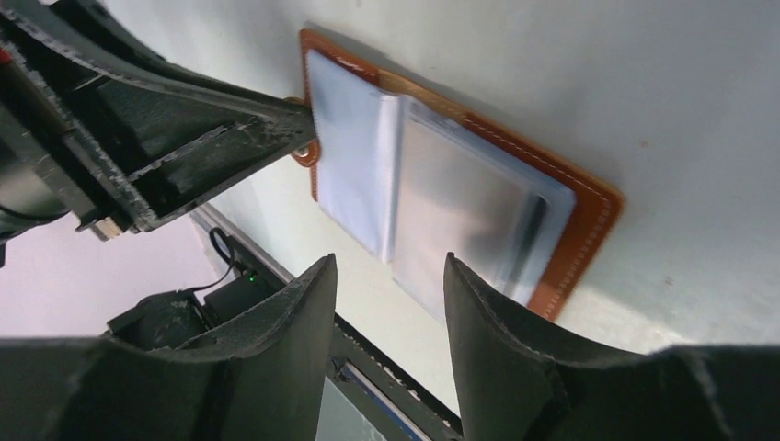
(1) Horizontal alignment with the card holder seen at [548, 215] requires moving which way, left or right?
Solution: right
